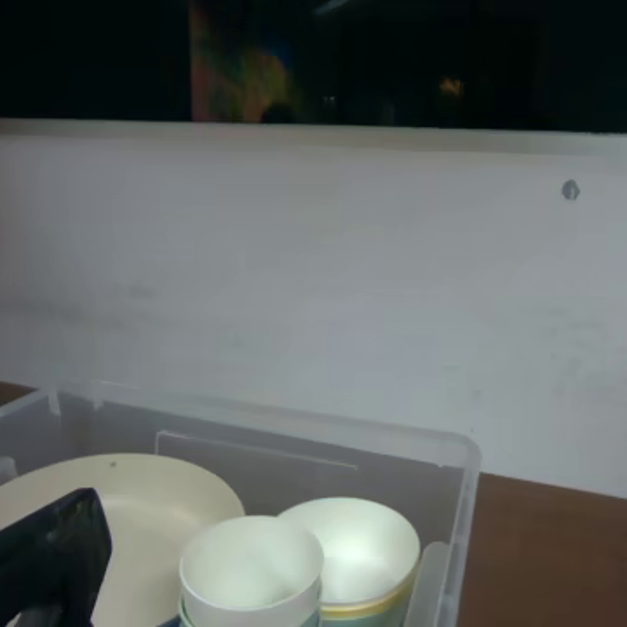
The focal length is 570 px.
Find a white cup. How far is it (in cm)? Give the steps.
Pixel: (253, 559)
Opposite edges: (180, 571), (321, 571)
Span in the image = 321 - 180 = 141 px
True span ≈ 7.4 cm
Depth = focal length * true span / span in the image = 570 * 7.4 / 141 = 29.9 cm
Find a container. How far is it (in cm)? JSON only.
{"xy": [291, 458], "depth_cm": 49.5}
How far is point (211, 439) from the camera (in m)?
0.510
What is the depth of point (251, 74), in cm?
68.1
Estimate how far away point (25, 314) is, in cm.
82.1
